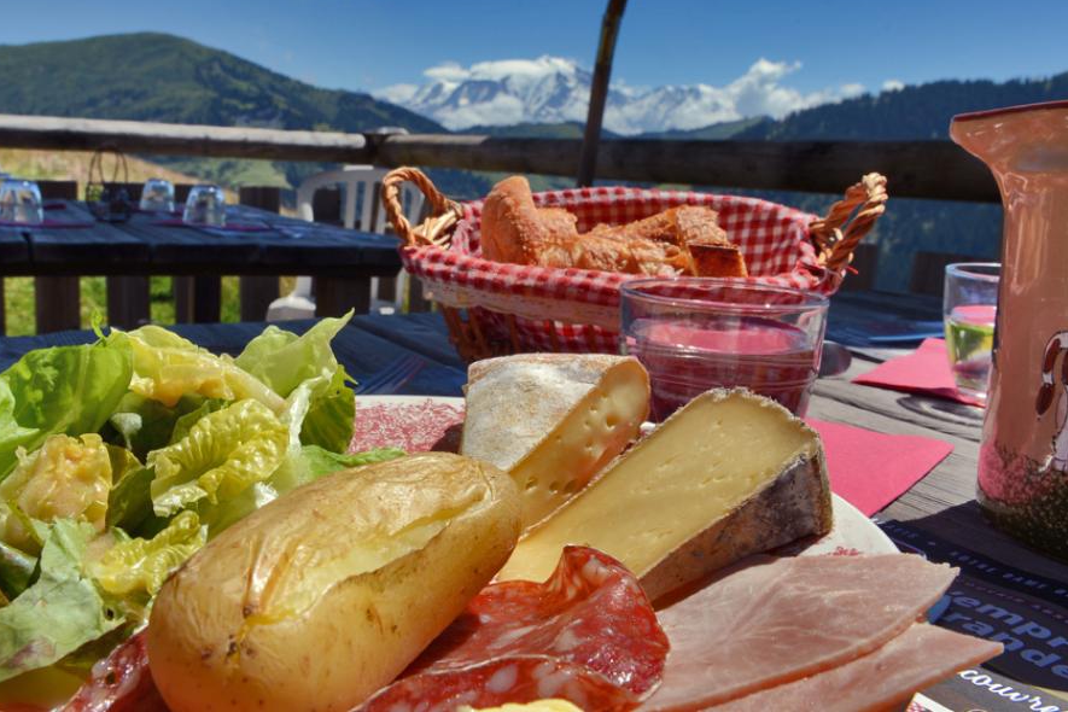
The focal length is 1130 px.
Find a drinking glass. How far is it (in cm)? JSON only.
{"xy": [723, 338], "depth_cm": 42.5}
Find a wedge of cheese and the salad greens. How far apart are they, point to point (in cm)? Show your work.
Wedge of cheese: pixel (694, 495), depth: about 31.8 cm
Salad greens: pixel (76, 490), depth: about 31.0 cm
Offset across the image: about 17.2 cm
Depth offset = 31.8 - 31.0 = 0.8 cm
Distance = sqrt(offset across the image^2 + depth offset^2) = sqrt(17.2^2 + 0.8^2) = 17.2 cm
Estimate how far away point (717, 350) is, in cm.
42.6
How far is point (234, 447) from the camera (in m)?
0.334
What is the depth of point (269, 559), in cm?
25.2
